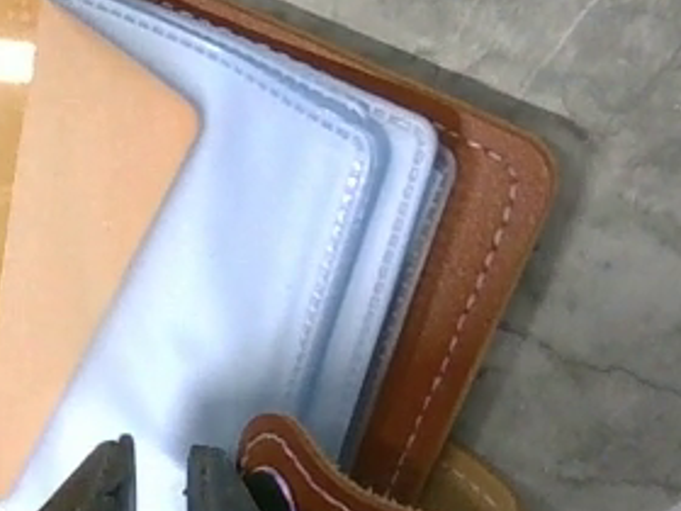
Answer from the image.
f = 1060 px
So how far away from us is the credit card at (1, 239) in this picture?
about 0.152 meters
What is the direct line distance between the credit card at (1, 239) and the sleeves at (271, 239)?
about 0.047 meters
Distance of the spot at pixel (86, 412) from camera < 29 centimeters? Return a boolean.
true
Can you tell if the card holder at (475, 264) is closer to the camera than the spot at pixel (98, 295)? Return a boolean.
true
